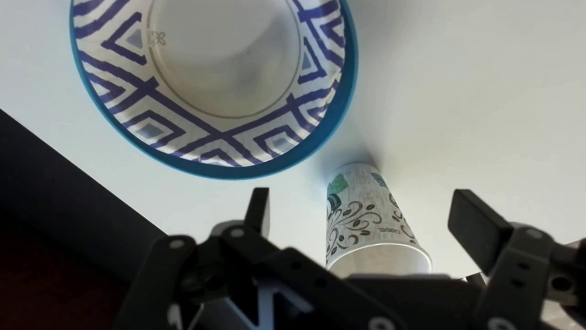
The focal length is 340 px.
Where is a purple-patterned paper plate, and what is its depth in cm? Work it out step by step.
Position in the image: (215, 82)
Edges: (86, 89), (354, 89)
Size in pixels = 354 − 86 = 268 px
Physical size ≈ 17.2 cm
Depth = focal length × physical size / size in pixels = 340 × 17.2 / 268 = 21.8 cm
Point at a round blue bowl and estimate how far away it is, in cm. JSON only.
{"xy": [316, 141], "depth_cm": 24.8}
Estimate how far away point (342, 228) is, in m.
0.280
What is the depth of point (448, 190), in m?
0.376
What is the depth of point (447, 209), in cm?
39.5
